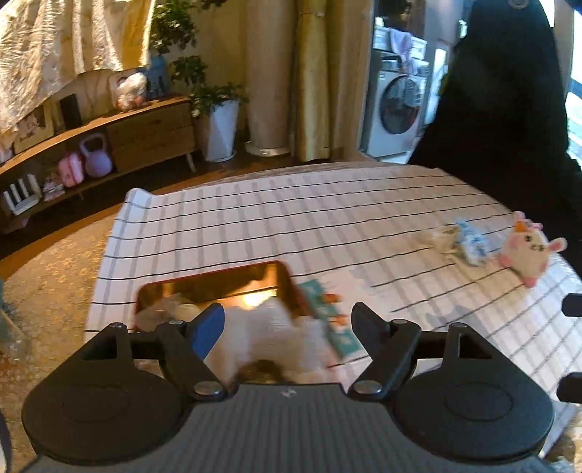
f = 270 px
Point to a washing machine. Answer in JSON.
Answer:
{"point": [397, 108]}
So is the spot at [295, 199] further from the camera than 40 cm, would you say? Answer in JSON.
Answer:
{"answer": true}
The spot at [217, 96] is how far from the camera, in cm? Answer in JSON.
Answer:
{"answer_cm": 139.7}
